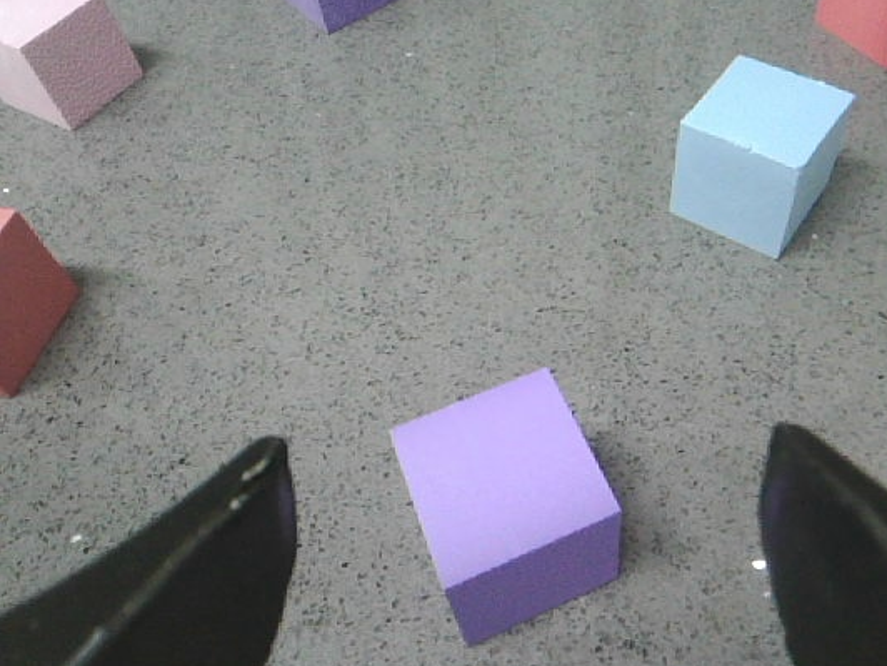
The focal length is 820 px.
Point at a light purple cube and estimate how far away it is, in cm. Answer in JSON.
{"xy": [507, 501], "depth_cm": 26.7}
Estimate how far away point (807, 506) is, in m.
0.096
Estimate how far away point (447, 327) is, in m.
0.385
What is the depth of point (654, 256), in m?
0.406
